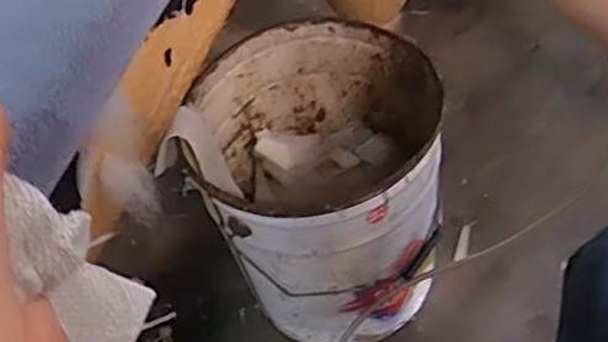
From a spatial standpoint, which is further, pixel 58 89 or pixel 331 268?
pixel 331 268

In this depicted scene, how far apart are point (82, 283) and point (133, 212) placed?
11.8cm

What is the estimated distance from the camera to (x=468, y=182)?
1.113 metres

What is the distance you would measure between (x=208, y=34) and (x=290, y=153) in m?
0.513

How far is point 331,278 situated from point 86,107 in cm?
57.6

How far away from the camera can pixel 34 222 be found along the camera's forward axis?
0.583 ft

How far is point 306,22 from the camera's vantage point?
876mm

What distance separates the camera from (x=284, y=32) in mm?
888

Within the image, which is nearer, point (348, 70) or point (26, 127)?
point (26, 127)

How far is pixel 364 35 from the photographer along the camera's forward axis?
2.850ft

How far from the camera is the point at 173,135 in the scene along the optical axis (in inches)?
30.65

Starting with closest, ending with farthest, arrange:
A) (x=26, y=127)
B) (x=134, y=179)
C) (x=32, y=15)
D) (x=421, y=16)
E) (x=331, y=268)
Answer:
(x=26, y=127) < (x=32, y=15) < (x=134, y=179) < (x=331, y=268) < (x=421, y=16)

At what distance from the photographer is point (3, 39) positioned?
25.7 centimetres

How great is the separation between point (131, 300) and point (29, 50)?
9.8cm

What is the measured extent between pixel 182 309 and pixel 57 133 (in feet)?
2.496

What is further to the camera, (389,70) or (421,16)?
(421,16)

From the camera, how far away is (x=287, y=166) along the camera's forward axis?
3.002 ft

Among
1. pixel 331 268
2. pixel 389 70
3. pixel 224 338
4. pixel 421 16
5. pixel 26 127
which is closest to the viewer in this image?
pixel 26 127

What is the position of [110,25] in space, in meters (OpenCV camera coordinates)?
(-0.073, -0.055, 0.263)

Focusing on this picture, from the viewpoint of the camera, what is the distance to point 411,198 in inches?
29.89

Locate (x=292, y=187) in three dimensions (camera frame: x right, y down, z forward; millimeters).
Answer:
(-15, 22, 910)

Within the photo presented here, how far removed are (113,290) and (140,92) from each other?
144 millimetres

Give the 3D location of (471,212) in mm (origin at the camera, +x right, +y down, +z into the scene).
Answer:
(258, 64, 1067)
